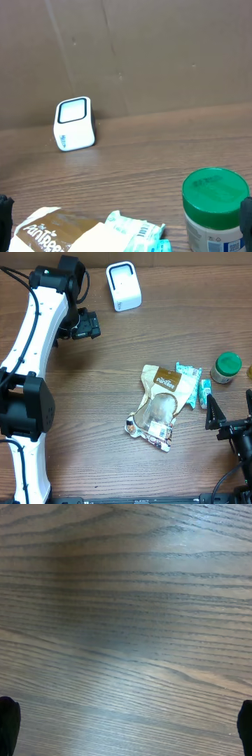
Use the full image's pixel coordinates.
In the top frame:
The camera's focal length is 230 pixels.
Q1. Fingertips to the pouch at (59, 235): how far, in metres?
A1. 0.181 metres

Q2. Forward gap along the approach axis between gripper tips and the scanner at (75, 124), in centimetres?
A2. 40.0 centimetres

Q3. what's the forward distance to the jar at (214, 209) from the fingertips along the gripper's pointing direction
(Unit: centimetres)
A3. 8.1 centimetres

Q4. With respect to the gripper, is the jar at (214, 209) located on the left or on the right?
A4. right

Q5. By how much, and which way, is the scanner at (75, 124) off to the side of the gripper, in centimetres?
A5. left 13.0 centimetres

